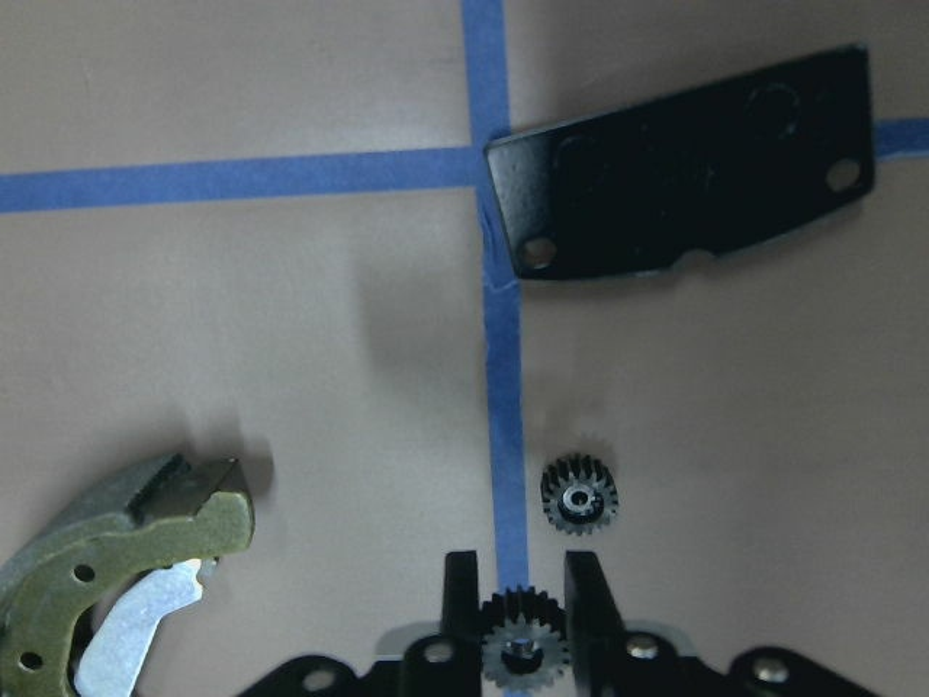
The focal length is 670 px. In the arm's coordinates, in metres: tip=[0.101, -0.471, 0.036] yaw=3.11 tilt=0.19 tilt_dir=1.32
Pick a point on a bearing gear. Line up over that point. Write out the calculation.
Bearing gear: at (578, 490)
Where the gripper would land: (520, 592)
Gap right in the image ≈ 0.017 m
Gap up in the image ≈ 0.007 m
Image right, in the arm's axes = (cos(yaw), sin(yaw)) = (cos(3.11), sin(3.11)) = (-1.000, 0.032)
Image up, in the arm's axes = (-sin(yaw), cos(yaw)) = (-0.032, -1.000)
Move = gap right · image right + gap up · image up = 0.017 · (-1.000, 0.032) + 0.007 · (-0.032, -1.000) = (-0.017, -0.006) m
Target = tip + move = (0.101, -0.471) + (-0.017, -0.006) = (0.084, -0.477) m
Distance to move = √((-0.017)² + (-0.006)²) = 0.018 m
Already lined up (within 0.02 m)? 0.018 < 0.02, so yes
